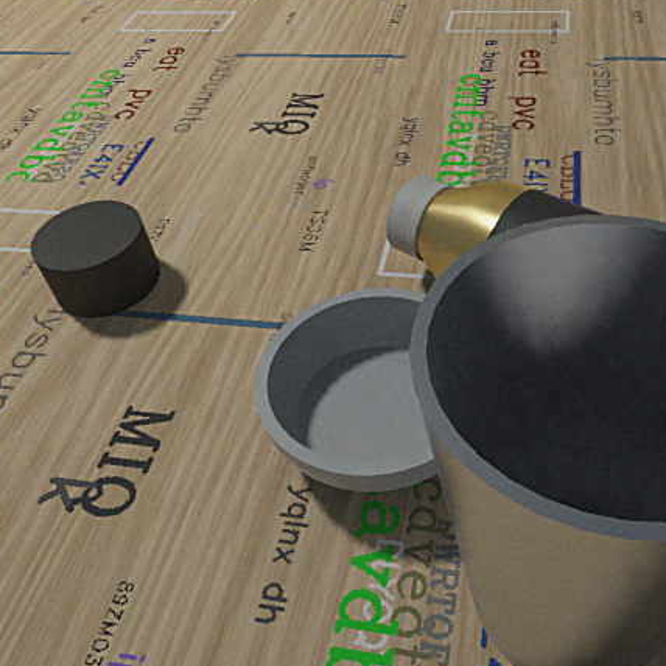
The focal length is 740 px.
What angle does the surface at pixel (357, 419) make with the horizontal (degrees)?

0 deg.

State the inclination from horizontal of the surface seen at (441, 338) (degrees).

83 deg.

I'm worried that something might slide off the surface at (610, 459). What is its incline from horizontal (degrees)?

83 deg.

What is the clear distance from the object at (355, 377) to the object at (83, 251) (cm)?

7.9 centimetres.

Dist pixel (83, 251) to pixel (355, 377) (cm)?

11.8 centimetres.

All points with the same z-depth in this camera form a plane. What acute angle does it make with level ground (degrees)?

44 deg.

